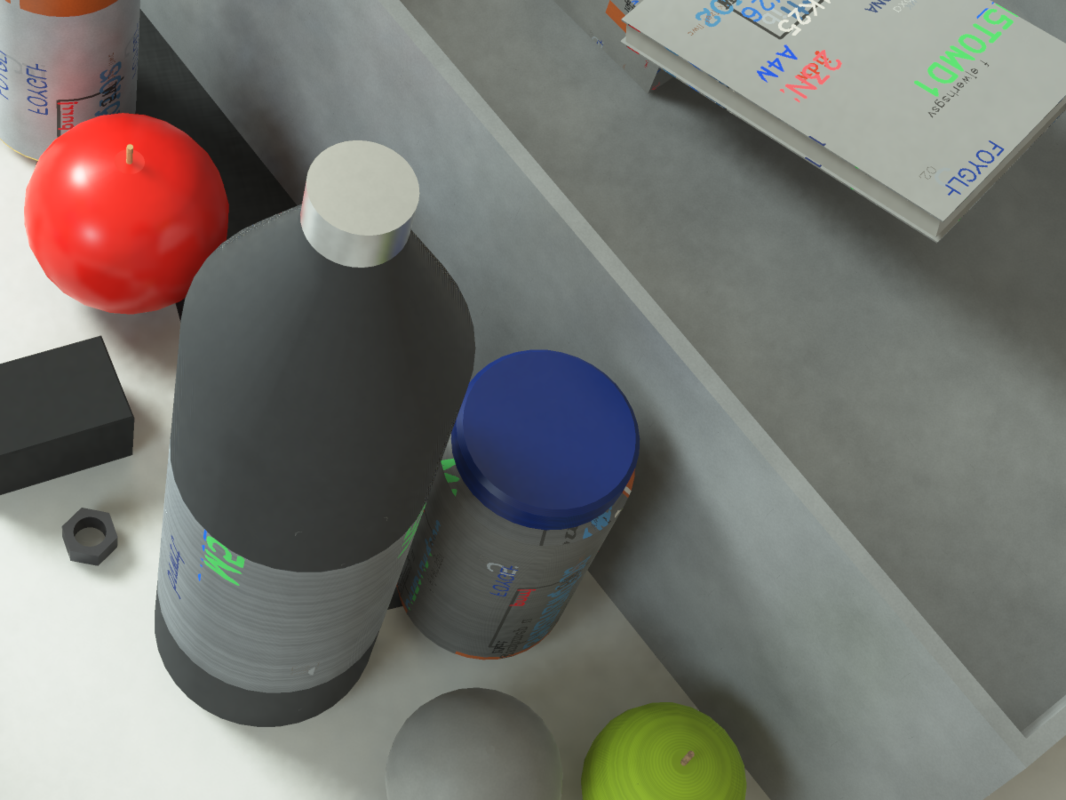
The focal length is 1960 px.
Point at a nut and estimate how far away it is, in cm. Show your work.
Pixel: (87, 522)
Endpoints: (62, 531), (116, 541)
Span in pixels = √((116 − 62)² + (541 − 531)²) = 55 px
True span ≈ 2.1 cm
Depth = focal length × true span / span in pixels = 1960 × 2.1 / 55 = 74.8 cm
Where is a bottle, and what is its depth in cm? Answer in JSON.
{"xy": [305, 441], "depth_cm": 55.9}
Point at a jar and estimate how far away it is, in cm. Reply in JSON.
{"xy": [519, 503], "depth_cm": 67.6}
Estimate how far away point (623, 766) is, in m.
0.733
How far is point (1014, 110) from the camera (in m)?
0.866
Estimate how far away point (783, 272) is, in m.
0.915
